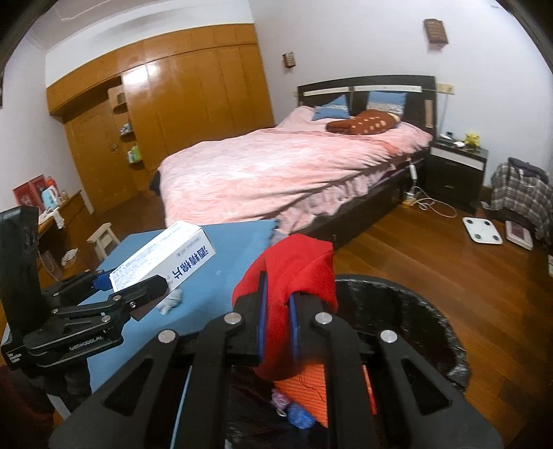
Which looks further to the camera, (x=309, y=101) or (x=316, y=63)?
(x=309, y=101)

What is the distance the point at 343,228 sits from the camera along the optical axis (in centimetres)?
109.3

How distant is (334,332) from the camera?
70 mm

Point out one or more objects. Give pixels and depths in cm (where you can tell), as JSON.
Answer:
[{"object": "red cloth", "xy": [294, 273], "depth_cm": 11.0}, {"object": "black nightstand", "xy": [456, 166]}, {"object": "black-lined bin", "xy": [415, 311], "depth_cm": 26.9}, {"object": "plaid bag", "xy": [522, 193]}, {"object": "pink-covered bed", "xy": [277, 173], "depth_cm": 87.9}, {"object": "small white stool", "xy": [104, 238], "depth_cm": 152.8}]

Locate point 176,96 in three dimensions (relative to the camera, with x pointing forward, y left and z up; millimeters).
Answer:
(2418, 1482, 1906)

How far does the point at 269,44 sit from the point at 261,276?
3.77 meters

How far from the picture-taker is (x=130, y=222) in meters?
2.16

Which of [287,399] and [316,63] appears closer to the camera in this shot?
[287,399]

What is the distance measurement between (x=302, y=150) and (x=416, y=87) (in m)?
1.36

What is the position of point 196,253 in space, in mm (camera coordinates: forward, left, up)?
(179, 72, -24)

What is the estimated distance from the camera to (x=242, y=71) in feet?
9.04

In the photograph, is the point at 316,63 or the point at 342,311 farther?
the point at 316,63

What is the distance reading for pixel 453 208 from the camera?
1.23 m

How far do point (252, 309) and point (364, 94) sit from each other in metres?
2.33

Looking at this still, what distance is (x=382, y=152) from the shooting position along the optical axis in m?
1.07

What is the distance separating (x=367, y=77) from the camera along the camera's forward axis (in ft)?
5.34

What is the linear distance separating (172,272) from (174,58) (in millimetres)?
3490

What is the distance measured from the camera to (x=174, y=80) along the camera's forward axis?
7.471 feet
